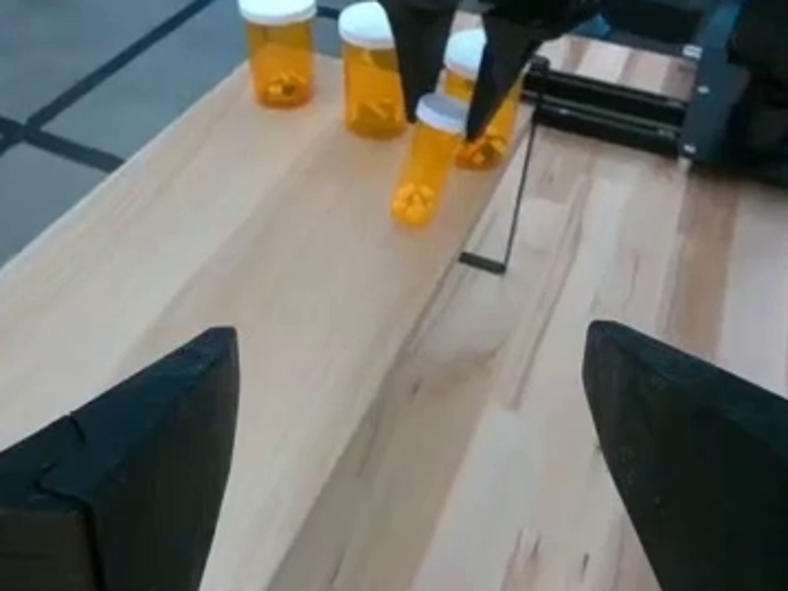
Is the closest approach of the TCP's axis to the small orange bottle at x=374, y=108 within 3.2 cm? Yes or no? Yes.
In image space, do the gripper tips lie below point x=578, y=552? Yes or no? No.
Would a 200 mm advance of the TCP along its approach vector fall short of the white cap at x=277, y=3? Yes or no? Yes.
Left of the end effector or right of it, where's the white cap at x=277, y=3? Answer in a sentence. From the hand's current position, the white cap at x=277, y=3 is to the left.
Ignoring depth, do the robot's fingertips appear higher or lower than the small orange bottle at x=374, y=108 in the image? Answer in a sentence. In the image, the robot's fingertips appear lower than the small orange bottle at x=374, y=108.
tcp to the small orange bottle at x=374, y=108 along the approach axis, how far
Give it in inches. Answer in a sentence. To be level with the small orange bottle at x=374, y=108, the gripper must still advance 12.5 in.
